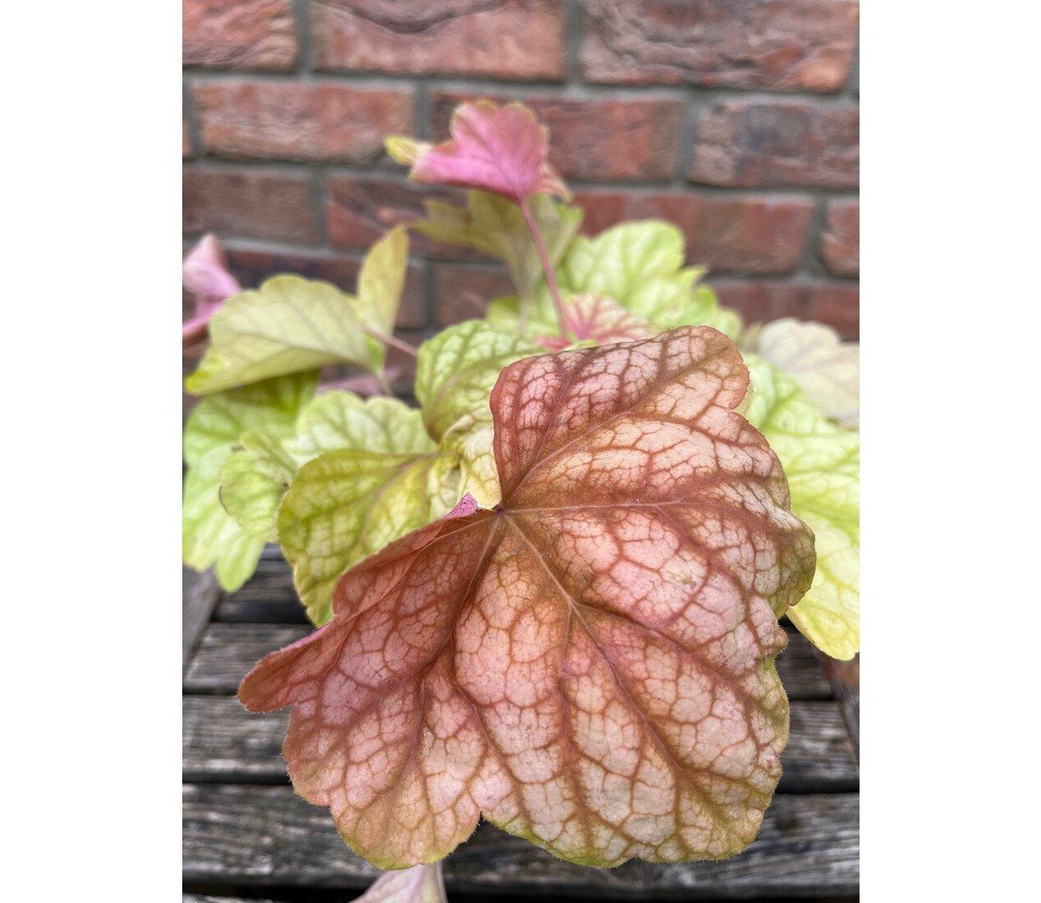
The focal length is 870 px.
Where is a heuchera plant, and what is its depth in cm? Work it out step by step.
Location: (528, 525)
Edge pixels: (391, 139), (684, 856)
Span in the image = sqrt((684 - 391)**2 + (856 - 139)**2) = 775 px
Real span ~ 25.2 cm
Distance from the camera = focal length * real span / span in the image = 870 * 25.2 / 775 = 28.3 cm
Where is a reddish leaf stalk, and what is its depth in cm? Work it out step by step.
Location: (546, 265)
Edge pixels: (524, 198), (568, 338)
Span in the image = sqrt((568 - 524)**2 + (338 - 198)**2) = 147 px
Real span ~ 7.1 cm
Distance from the camera = focal length * real span / span in the image = 870 * 7.1 / 147 = 42.0 cm
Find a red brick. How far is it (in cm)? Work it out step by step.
Location: (595, 133)
Edge pixels: (433, 108), (676, 146)
Span in the image = sqrt((676 - 433)**2 + (146 - 108)**2) = 246 px
Real span ~ 19.1 cm
Distance from the camera = focal length * real span / span in the image = 870 * 19.1 / 246 = 67.5 cm
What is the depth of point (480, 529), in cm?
28.4
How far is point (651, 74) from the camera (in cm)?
64.7
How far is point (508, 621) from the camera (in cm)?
27.9
